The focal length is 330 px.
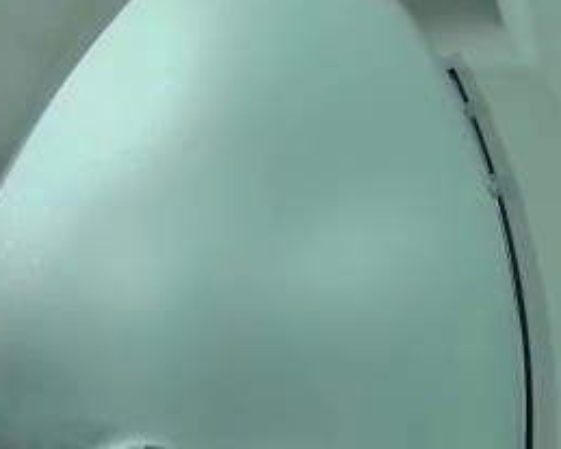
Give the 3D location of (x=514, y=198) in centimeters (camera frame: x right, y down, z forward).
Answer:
(56.6, -8.6, 75.2)

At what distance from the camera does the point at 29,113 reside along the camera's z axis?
266.3 cm

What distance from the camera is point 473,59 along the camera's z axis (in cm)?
104.7

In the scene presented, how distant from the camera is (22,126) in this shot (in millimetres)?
2732

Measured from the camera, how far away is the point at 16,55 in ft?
7.466

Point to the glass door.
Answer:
(261, 191)

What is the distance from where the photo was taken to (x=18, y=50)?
2.257m

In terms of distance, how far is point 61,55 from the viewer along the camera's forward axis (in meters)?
2.369

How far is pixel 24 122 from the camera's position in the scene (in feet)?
8.888

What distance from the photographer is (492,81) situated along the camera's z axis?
96.3 centimetres
